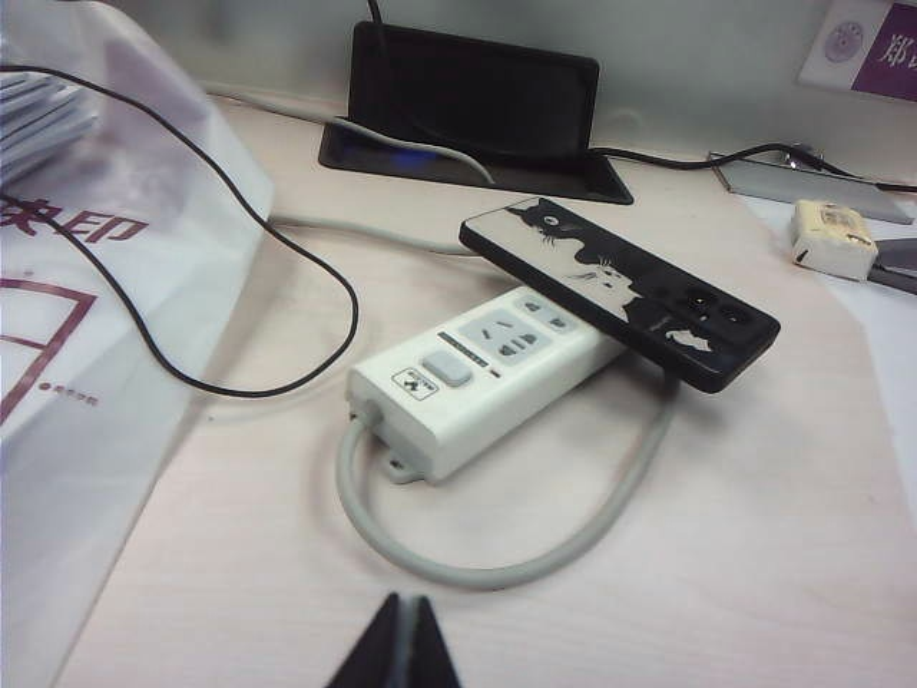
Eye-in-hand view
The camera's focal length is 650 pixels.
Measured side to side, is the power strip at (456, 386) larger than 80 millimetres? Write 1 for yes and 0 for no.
0
